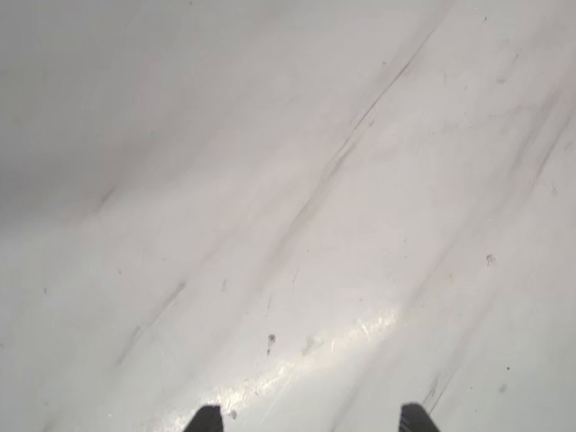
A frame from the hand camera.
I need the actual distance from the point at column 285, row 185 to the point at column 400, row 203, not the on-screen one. 2.9 inches
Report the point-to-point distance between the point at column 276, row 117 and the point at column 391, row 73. It's about 3.0 inches.
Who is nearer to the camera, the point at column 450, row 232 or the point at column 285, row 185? the point at column 285, row 185
